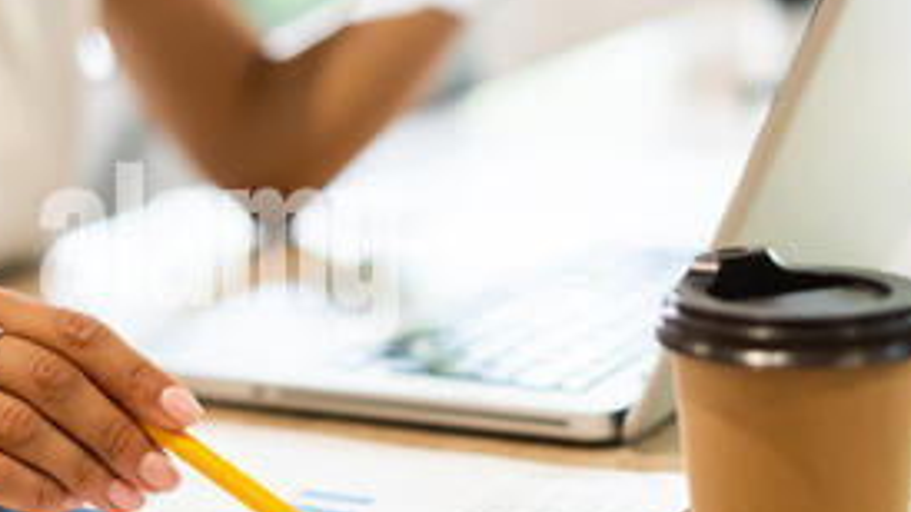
(1) What's the depth of the coffee cup in this frame? Tell me briefly.
Solution: 0.823 m.
(2) Of the black plastic lid and the laptop keyboard, which has the smaller depth? Tell me briefly.
Solution: The black plastic lid is nearer the lens.
(3) how far the black plastic lid at (796, 314) from the laptop keyboard at (550, 327)
Tell me briefly.
Solution: My estimate is 0.332 m.
